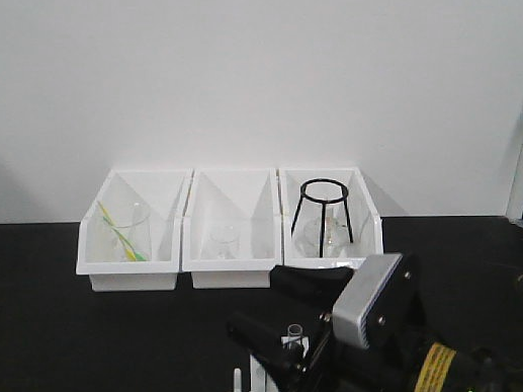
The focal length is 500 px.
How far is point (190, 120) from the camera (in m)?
0.906
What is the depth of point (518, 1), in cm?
84.0
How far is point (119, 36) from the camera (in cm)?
84.8
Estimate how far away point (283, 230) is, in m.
0.782
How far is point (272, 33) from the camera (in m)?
0.849
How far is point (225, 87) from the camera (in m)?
0.888
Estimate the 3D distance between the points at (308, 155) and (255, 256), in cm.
21.4
